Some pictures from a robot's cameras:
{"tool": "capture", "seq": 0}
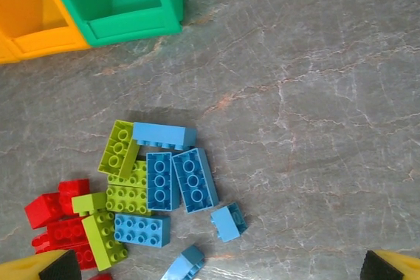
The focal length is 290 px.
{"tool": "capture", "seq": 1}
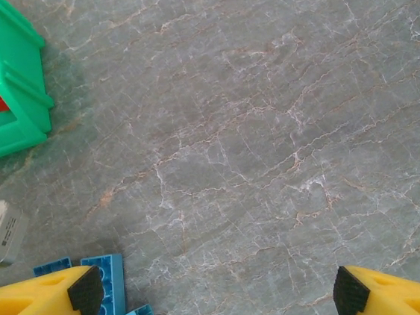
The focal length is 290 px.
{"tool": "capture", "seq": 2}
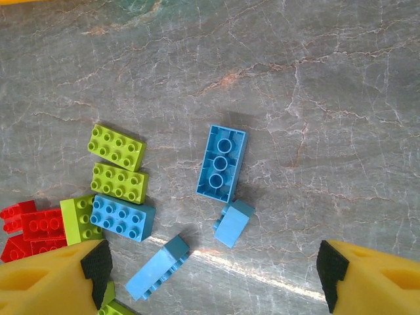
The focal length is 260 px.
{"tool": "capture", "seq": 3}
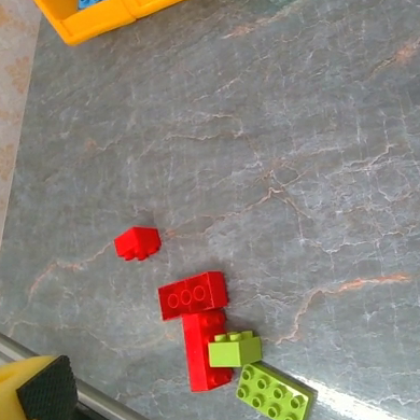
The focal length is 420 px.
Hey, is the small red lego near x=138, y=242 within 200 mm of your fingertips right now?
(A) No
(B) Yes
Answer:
(A) No
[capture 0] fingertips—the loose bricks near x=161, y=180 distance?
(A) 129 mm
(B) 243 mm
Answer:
(B) 243 mm
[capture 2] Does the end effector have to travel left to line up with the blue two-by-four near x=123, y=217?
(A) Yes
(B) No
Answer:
(A) Yes
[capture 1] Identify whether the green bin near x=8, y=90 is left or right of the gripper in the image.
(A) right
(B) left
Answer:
(B) left
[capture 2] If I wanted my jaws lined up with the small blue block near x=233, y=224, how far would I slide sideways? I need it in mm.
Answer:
Right by 17 mm.
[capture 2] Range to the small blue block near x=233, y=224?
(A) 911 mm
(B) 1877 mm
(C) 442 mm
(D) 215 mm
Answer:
(D) 215 mm
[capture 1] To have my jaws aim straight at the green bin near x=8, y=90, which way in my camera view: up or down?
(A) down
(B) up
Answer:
(B) up
